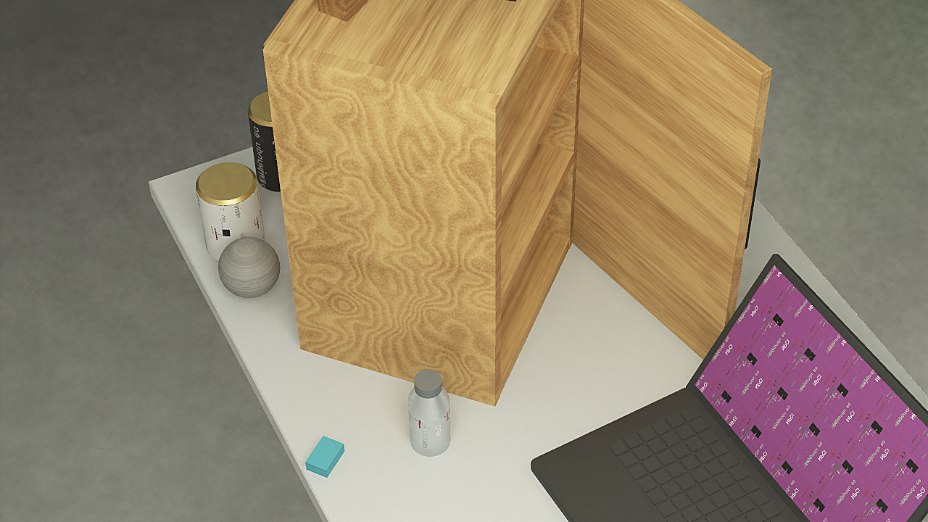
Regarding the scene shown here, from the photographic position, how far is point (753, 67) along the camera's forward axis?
1.698 meters

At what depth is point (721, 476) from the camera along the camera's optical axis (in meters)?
1.910

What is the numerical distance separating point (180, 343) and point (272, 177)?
0.771 meters

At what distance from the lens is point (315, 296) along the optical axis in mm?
1975

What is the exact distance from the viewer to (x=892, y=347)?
288.4cm

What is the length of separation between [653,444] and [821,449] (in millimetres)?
190

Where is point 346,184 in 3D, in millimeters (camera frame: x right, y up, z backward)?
(-122, 80, -1820)

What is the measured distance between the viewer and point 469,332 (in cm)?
191.8

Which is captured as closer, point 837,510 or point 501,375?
point 837,510

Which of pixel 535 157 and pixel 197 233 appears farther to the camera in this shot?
pixel 197 233

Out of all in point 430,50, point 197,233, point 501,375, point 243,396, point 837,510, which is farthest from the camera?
point 243,396

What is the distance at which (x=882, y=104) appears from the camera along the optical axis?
3.293 metres

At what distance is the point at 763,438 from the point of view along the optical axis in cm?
191.1

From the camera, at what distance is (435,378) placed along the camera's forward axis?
1888 millimetres

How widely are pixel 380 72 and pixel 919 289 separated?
5.089 ft

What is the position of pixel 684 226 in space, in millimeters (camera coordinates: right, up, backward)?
(244, 38, -1936)

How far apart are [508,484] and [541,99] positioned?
423 millimetres

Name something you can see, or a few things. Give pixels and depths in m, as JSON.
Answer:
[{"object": "can", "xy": [228, 206], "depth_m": 2.076}, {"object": "block", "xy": [325, 456], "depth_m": 1.935}]
